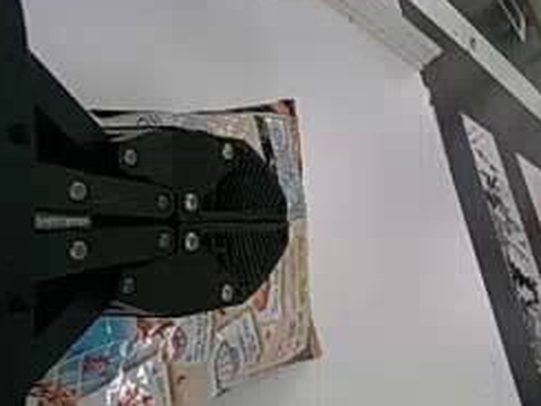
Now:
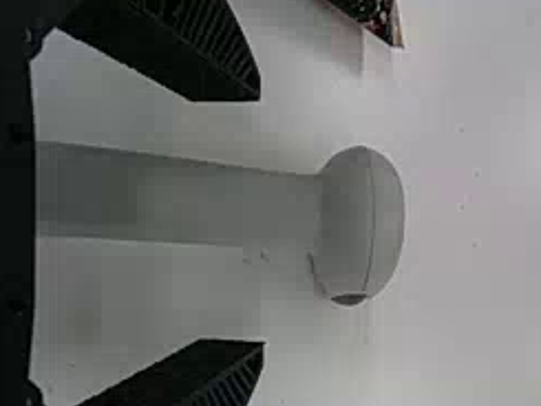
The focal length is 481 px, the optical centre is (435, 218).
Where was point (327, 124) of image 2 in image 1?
out of view
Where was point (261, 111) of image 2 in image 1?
out of view
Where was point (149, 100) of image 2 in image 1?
out of view
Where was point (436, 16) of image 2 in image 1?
[359, 319]
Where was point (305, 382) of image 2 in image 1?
out of view
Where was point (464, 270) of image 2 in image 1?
out of view
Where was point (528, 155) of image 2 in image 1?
out of view
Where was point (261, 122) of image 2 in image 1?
out of view
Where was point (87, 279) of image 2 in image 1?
out of view
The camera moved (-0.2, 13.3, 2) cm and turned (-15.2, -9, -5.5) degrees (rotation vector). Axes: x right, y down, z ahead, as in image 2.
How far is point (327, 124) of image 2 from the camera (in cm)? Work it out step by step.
Same point in image 1: out of view, so can't triangulate
Depth by eye: about 27.7 cm
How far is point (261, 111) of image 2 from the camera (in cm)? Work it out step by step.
Same point in image 1: out of view, so can't triangulate
Depth by eye: about 24.8 cm
